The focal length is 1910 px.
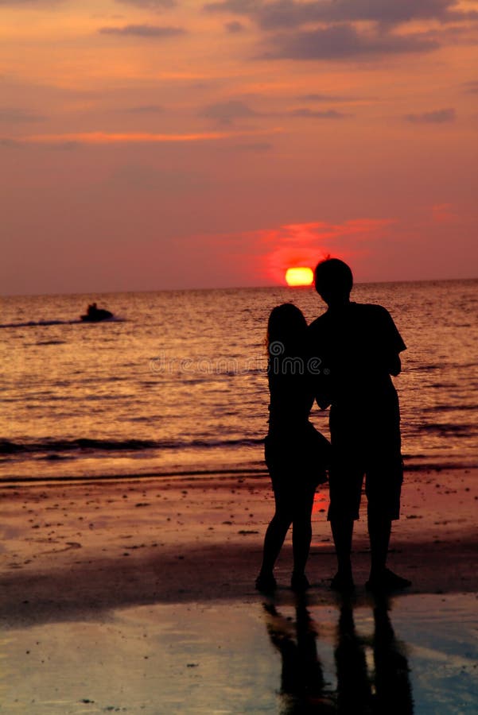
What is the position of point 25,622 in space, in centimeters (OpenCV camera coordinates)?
(-123, 153, 1102)

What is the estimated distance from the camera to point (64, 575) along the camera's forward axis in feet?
43.2

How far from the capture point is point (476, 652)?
930 cm

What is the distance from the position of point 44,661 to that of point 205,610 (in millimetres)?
1789

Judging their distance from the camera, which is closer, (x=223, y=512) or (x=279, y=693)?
(x=279, y=693)

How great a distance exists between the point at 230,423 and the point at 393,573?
30280 millimetres

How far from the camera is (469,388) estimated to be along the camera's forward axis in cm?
5597

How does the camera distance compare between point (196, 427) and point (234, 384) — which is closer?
point (196, 427)

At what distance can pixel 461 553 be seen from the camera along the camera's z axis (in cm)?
1383

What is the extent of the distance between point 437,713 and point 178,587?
15.0ft

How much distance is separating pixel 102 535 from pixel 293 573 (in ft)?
13.5

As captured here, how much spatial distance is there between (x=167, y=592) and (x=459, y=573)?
1967 mm

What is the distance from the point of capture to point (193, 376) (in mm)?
73000

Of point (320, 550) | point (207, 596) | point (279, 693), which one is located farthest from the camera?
point (320, 550)

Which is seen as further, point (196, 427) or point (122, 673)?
point (196, 427)

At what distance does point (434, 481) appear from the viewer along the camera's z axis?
21000mm

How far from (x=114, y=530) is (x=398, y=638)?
687cm

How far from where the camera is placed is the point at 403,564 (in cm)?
1335

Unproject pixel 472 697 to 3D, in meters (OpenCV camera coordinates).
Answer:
(1.00, 1.46, 8.23)

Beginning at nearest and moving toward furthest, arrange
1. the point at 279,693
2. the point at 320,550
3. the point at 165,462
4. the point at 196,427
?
the point at 279,693 → the point at 320,550 → the point at 165,462 → the point at 196,427

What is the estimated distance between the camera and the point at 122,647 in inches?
391

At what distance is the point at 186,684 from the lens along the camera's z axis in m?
8.75

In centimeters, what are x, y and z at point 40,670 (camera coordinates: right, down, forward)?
(-96, 152, 928)
